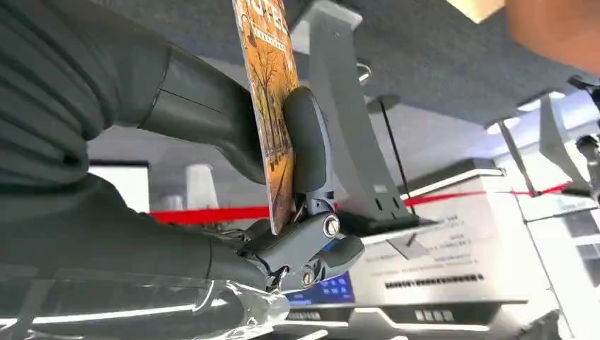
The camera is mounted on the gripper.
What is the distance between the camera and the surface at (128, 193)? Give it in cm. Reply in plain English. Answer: It's 246 centimetres away.
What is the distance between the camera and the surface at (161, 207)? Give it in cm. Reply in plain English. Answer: It's 355 centimetres away.
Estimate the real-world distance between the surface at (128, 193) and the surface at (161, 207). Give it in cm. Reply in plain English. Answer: It comes to 113 centimetres.
